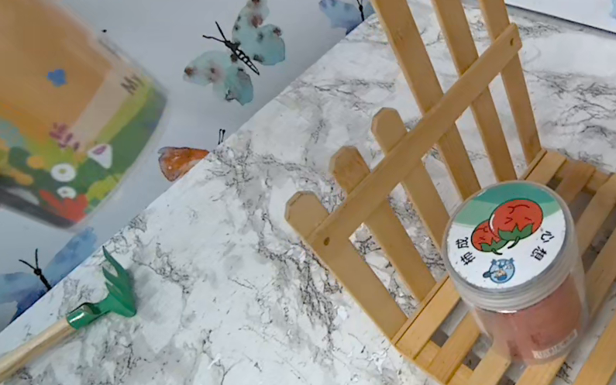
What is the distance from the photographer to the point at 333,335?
1.503 feet

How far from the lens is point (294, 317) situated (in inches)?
19.48

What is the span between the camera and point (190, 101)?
78.4 centimetres

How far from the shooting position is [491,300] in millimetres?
283

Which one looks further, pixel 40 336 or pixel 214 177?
pixel 214 177

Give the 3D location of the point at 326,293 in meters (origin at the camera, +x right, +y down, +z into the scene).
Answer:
(0.021, 0.086, 0.492)

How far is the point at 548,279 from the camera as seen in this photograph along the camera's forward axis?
0.27 metres

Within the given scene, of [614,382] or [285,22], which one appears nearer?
[614,382]

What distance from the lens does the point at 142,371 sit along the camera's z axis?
550mm

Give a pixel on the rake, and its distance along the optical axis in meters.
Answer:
(113, 293), 0.607 meters

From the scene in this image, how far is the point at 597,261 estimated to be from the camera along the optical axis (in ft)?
1.13

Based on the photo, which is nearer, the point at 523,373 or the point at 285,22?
the point at 523,373

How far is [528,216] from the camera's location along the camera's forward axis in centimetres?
29.8

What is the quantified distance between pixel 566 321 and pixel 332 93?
18.20 inches

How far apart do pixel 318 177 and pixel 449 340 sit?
0.905 ft

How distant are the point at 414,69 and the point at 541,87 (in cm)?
26.3

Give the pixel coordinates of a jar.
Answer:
(514, 232)

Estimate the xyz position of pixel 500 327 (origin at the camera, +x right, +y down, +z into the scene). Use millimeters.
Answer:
(117, 78, 302)

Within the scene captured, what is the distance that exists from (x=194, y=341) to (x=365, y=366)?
7.33 inches
